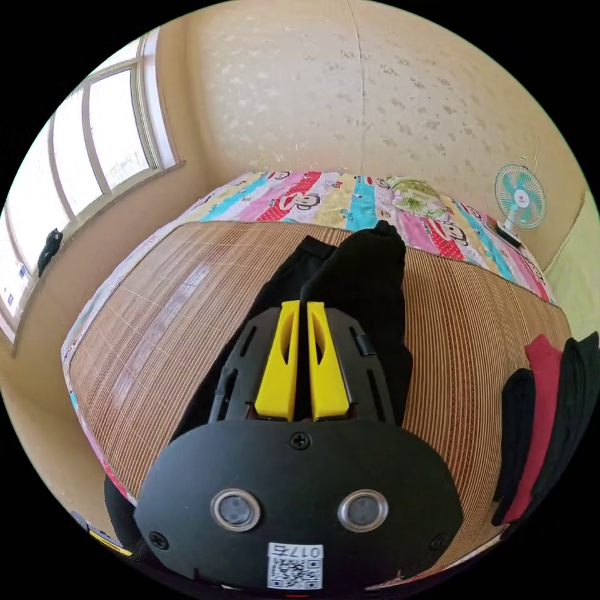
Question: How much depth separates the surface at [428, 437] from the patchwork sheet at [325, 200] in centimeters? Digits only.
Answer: 43.2

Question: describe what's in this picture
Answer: a fisheye view from a black gripper with yellow fingers over a bed, with dark and red clothes laid out on it, a fan at the back right and windows on the left.

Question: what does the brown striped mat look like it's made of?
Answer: thin bamboo or wood strips

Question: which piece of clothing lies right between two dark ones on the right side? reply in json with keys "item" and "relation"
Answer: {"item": "red garment", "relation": "between two dark garments"}

